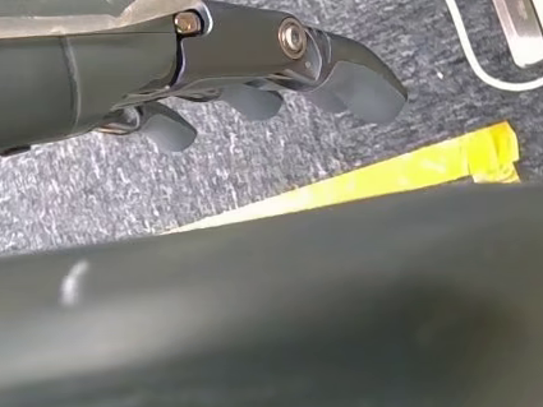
Work out how far the spot at pixel (91, 216) is from the camera's viewpoint. I need it in m.
=> about 0.909 metres
Range to the spot at pixel (146, 202), in m?
=> about 0.880 metres
Find the distance between the spot at pixel (334, 143) and the camera. I need it in m.
=> about 0.793 metres
